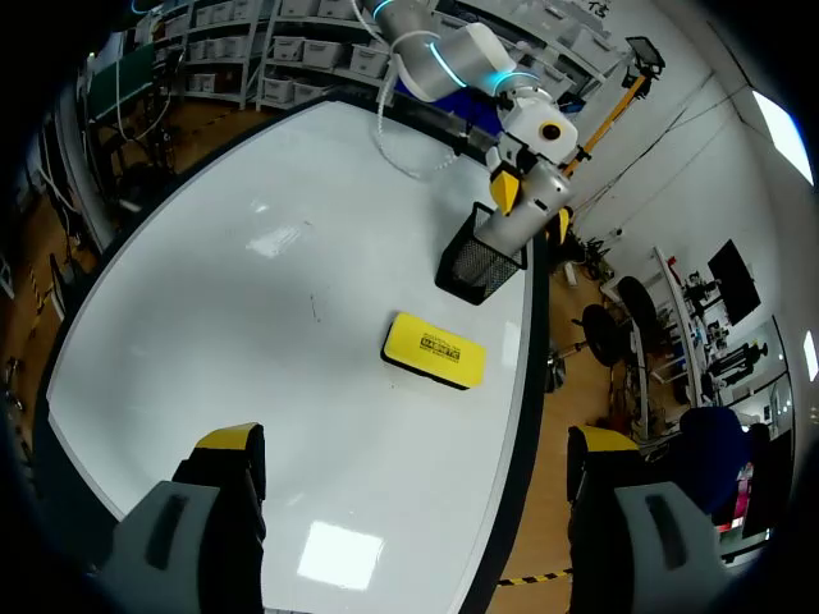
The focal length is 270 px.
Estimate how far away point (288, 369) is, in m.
0.237
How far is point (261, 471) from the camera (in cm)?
7.0
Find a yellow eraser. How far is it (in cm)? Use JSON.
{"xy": [422, 348], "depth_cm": 27.2}
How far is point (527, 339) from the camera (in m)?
0.370
